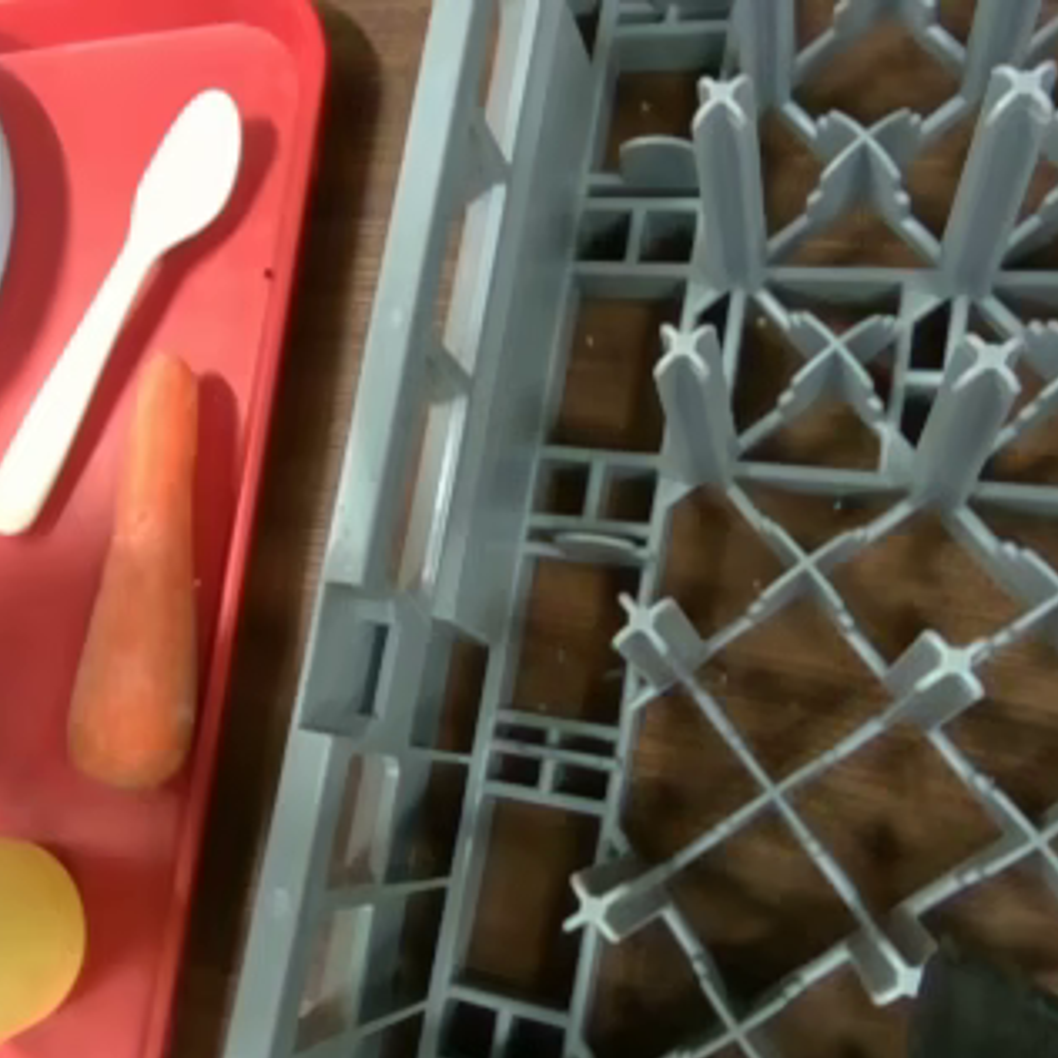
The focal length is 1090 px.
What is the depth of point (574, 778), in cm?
27.8
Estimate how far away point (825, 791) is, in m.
0.265
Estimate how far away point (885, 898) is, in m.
0.256
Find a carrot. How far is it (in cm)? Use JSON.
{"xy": [132, 701], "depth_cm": 29.9}
